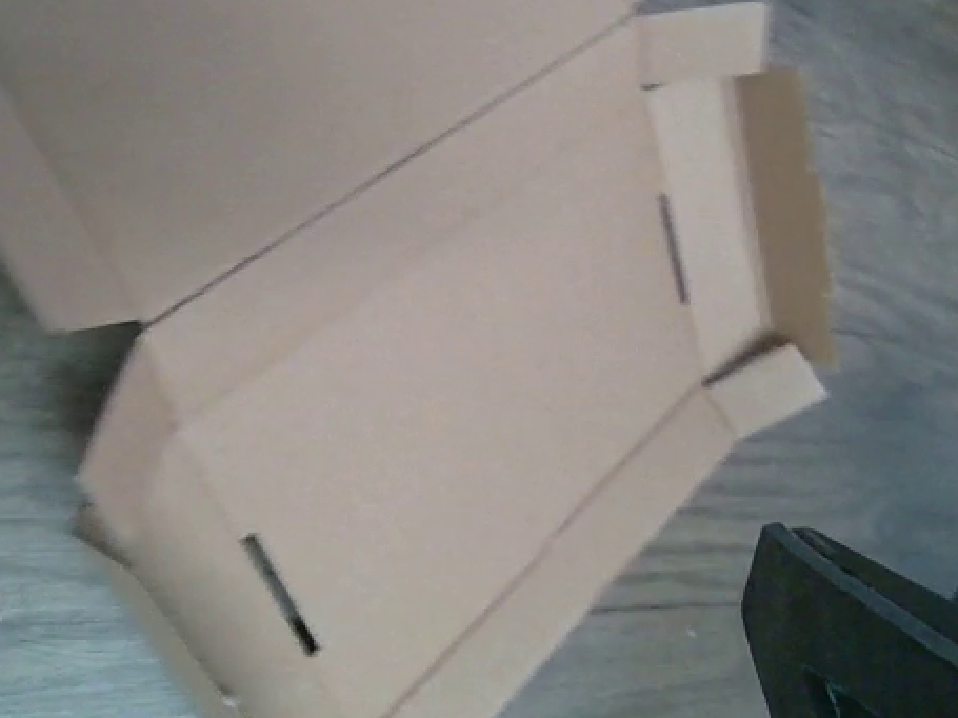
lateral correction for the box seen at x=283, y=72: Left
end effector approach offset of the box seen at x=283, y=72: 13.9 centimetres
